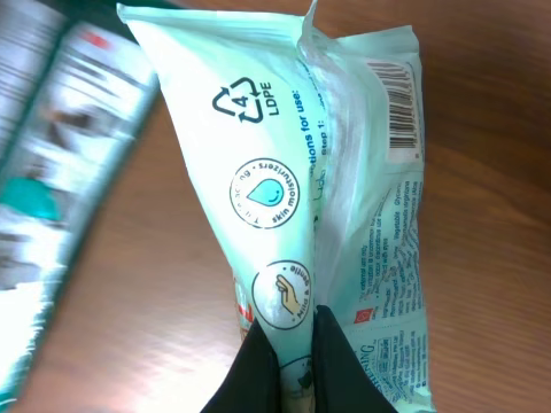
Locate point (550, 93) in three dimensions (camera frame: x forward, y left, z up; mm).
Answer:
(239, -183, 75)

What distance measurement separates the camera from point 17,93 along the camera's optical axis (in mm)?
254

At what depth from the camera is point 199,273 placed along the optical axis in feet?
0.801

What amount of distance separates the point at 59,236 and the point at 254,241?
0.657ft

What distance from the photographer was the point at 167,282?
0.804 ft

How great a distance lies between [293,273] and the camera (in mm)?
78

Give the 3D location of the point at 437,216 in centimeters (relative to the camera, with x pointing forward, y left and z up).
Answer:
(23.6, -10.5, -0.6)

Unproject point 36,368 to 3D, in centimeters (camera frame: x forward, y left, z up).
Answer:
(24.6, 15.6, -10.6)

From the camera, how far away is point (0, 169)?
24.5 cm

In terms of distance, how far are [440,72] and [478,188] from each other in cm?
8.2

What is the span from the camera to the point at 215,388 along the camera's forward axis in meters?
0.236

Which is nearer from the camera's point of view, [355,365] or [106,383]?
[355,365]

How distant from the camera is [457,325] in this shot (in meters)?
0.227

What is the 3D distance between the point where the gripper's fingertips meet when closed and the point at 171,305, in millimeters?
167

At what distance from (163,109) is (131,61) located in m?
0.036

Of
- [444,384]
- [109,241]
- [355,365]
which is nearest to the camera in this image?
[355,365]

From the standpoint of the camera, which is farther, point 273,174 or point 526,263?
point 526,263

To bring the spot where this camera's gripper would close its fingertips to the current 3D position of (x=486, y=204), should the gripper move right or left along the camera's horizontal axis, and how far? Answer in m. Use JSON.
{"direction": "right", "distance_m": 0.133}

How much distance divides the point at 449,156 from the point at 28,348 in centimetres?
29.8

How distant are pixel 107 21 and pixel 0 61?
8.1 cm

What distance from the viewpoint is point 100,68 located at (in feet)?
0.803

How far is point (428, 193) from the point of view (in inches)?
9.37

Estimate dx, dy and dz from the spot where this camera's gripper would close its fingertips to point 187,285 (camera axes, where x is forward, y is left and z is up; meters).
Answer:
(0.149, 0.060, -0.017)

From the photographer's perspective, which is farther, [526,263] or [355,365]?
[526,263]

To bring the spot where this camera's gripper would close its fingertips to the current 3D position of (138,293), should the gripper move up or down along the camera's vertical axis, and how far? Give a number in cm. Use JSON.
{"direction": "down", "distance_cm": 2.2}

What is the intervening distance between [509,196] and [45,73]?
315 mm

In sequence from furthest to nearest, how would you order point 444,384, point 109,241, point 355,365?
point 109,241, point 444,384, point 355,365
